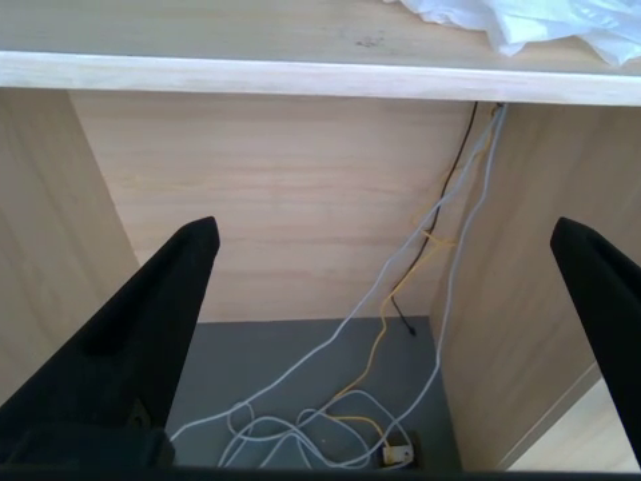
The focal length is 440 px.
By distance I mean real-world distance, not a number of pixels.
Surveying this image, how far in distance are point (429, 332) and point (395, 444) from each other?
0.316m

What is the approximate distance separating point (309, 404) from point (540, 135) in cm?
80.4

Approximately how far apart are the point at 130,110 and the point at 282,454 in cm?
79.4

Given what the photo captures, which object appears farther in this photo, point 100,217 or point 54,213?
point 100,217

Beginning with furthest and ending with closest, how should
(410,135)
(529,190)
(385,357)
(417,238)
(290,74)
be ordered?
(385,357) > (417,238) > (410,135) > (529,190) > (290,74)

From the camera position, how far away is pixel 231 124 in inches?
32.20

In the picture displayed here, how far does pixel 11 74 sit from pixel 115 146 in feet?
2.066

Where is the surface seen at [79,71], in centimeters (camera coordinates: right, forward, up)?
(-12.9, 25.4, 9.1)

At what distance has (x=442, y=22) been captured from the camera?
0.295 metres

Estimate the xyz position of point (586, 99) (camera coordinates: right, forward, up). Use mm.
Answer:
(164, 262, 86)

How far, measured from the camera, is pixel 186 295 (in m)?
0.112

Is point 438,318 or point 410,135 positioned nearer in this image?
point 410,135

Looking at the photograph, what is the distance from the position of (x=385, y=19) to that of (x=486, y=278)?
67.1 cm

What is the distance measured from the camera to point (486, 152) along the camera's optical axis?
0.833m

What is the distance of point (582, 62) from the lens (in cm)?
26.4

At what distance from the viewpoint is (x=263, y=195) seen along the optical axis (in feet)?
3.066

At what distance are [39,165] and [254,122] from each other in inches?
13.21

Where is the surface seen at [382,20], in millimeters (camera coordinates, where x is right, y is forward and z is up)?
(43, 300, 147)

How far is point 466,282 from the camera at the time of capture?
3.165 feet

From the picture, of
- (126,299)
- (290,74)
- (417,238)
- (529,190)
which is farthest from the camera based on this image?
(417,238)

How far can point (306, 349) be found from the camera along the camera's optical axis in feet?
3.909

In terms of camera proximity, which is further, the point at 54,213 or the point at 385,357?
the point at 385,357

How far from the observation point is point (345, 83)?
0.852 feet
